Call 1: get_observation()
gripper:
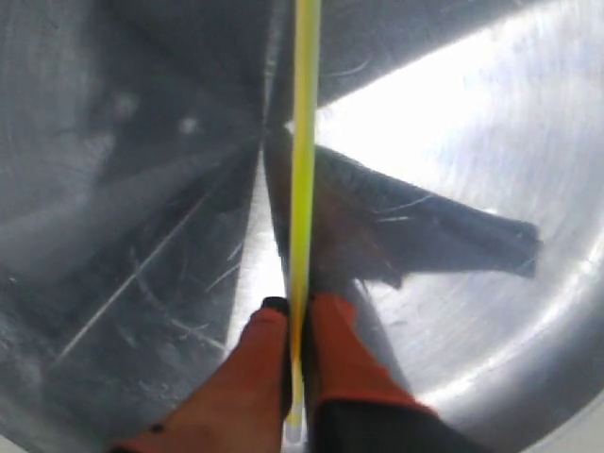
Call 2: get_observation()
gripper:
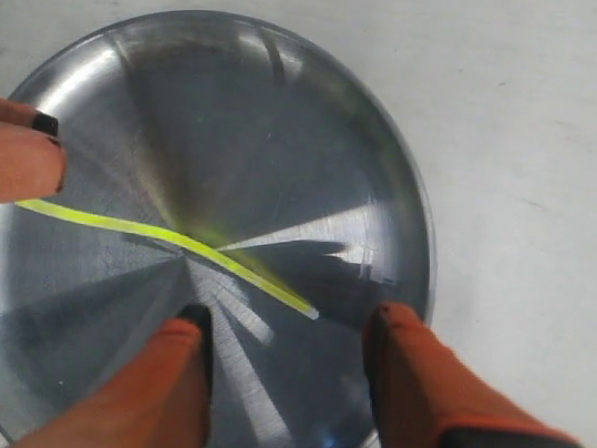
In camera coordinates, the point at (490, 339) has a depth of 0.27 m.
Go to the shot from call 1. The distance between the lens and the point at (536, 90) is 0.12 m.
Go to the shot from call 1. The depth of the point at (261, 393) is 0.07 m.
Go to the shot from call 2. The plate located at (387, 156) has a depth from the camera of 0.27 m.
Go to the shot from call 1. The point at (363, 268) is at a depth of 0.14 m.
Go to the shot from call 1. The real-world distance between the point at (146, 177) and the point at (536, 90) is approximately 0.11 m.
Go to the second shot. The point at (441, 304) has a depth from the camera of 0.27 m.
